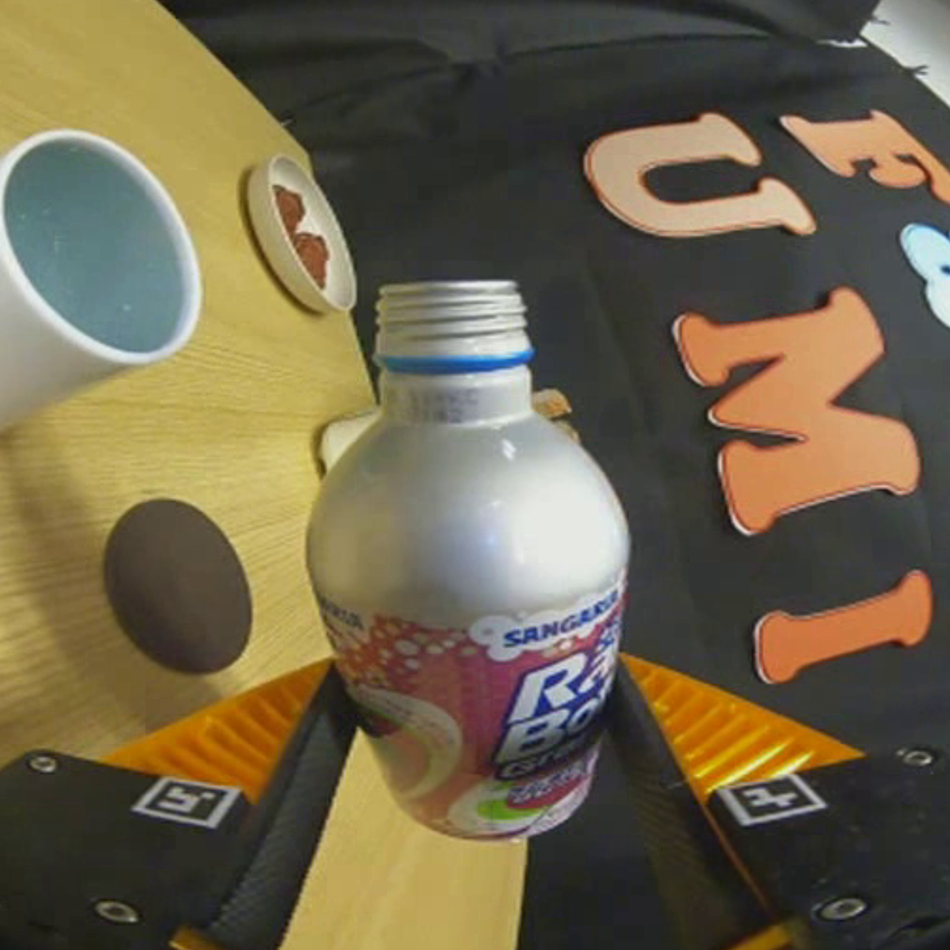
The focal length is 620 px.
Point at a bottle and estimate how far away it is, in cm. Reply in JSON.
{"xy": [467, 542], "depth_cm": 9.8}
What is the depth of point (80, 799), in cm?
6.4
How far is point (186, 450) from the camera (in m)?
0.264
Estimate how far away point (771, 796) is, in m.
0.070
